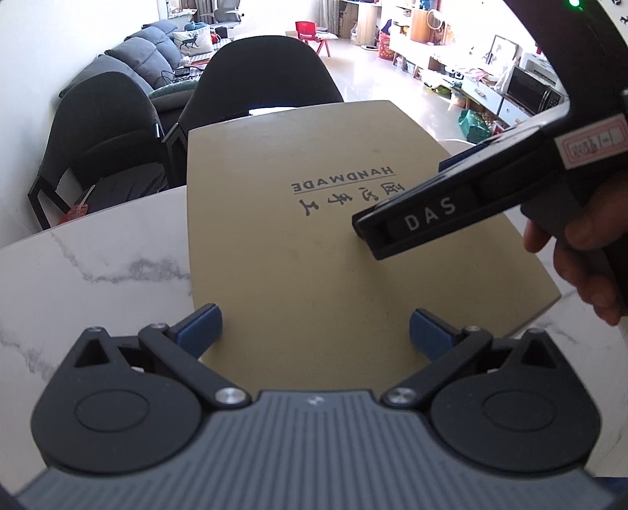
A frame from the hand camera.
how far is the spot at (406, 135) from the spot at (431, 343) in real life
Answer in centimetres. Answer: Around 22.7 cm
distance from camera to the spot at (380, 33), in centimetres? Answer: Around 291.9 cm
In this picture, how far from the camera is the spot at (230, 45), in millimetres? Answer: Around 711 mm
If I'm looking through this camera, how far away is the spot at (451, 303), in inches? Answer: Around 6.2 in
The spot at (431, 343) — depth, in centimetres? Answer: Around 11.6 cm
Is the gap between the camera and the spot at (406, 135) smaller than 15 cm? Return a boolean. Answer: False
